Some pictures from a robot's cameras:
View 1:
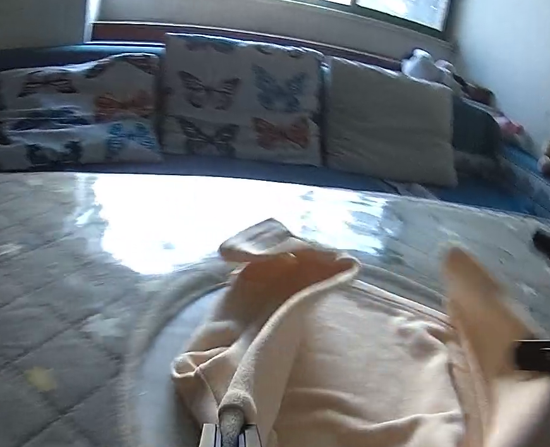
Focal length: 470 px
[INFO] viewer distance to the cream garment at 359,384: 10.3 inches
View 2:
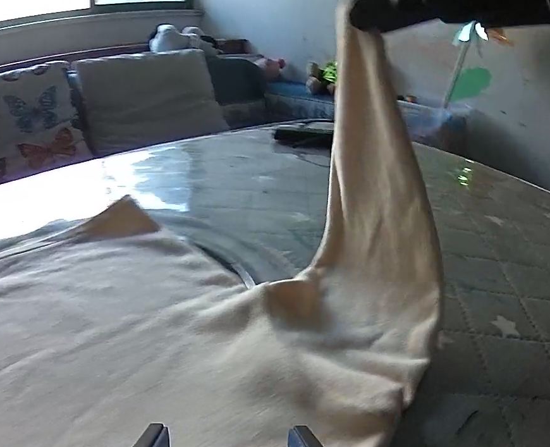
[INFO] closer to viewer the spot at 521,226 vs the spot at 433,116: the spot at 521,226
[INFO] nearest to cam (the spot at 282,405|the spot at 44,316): the spot at 282,405
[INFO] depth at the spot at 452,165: 25.1 inches
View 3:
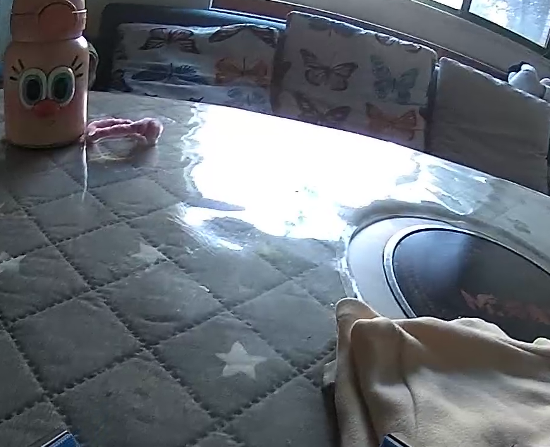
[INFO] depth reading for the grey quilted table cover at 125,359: 8.2 inches
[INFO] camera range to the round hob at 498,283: 14.8 inches
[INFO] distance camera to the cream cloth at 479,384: 8.9 inches
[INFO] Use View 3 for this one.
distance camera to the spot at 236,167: 17.2 inches
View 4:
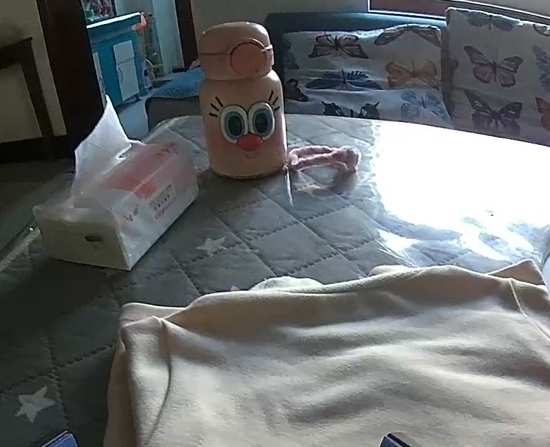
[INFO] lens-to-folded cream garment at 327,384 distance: 8.6 inches
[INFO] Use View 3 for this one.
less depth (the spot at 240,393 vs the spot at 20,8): the spot at 240,393
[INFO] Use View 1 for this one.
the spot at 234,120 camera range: 68.7 inches
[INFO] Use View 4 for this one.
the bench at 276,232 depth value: 15.2 inches
